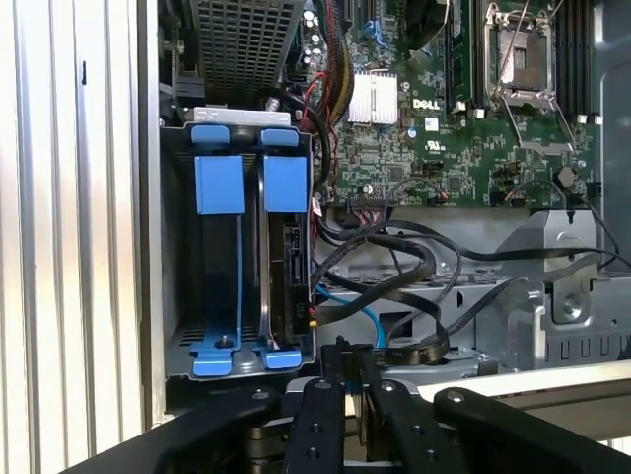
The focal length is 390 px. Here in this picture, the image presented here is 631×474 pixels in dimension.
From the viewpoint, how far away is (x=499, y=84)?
367mm

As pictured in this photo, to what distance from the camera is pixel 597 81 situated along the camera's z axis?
0.391 meters

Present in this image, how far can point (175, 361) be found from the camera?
0.174 metres

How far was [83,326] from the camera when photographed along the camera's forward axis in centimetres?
30.3

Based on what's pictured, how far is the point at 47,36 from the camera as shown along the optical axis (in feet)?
0.977

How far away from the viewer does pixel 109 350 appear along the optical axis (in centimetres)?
30.8

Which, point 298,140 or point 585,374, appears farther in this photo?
point 585,374

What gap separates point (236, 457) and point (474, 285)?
22.2 cm

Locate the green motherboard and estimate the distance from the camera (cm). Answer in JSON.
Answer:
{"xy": [445, 128], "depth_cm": 35.6}

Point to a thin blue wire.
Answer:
(367, 313)

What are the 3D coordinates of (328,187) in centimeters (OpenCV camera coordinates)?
(1.2, -4.6, 32.5)

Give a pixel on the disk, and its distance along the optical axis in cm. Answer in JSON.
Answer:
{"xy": [291, 277], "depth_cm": 18.9}

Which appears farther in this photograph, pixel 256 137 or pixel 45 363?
pixel 45 363

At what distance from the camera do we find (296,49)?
309mm

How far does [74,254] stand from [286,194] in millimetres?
214

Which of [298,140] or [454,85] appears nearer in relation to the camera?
[298,140]

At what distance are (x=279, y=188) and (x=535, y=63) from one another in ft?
1.105

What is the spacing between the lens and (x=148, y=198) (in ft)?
0.525

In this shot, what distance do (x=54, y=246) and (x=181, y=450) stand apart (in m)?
0.282

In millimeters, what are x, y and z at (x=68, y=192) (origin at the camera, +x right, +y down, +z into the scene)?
(-192, -39, 302)
